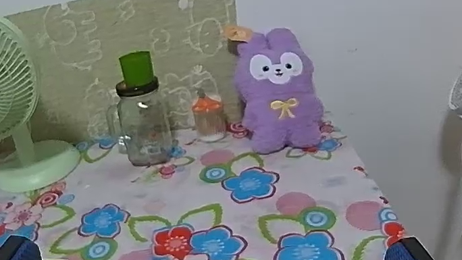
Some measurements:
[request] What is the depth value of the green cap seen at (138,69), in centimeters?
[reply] I'd say 65.2 cm.
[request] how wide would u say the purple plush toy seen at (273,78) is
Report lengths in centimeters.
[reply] roughly 12.3 cm
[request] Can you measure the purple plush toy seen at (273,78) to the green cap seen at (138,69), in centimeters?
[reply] I'd say 22.2 cm.
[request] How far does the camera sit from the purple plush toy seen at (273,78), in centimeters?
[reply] Estimated at 68.7 cm.
